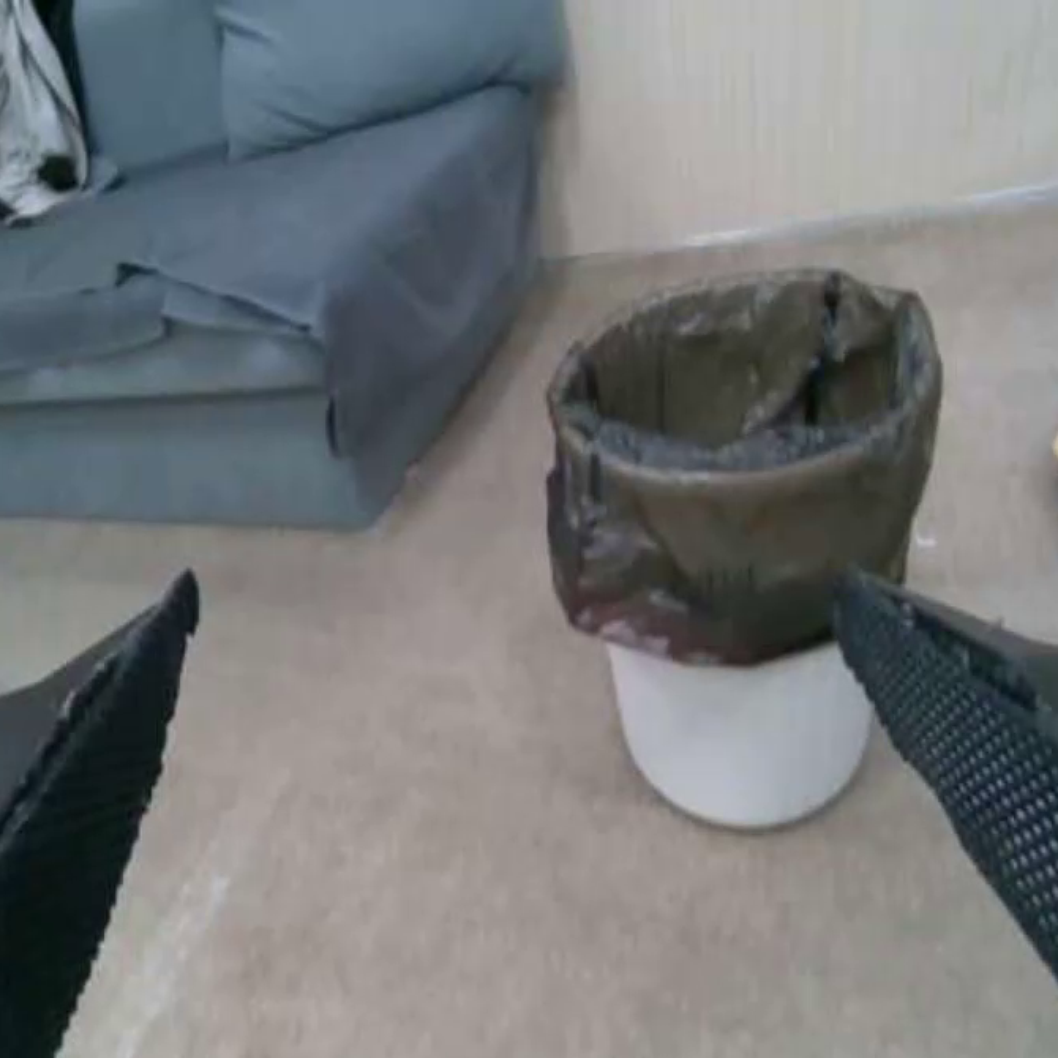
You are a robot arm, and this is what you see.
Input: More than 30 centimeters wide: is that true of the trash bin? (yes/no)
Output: no
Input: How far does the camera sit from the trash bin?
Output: 46.0 centimeters
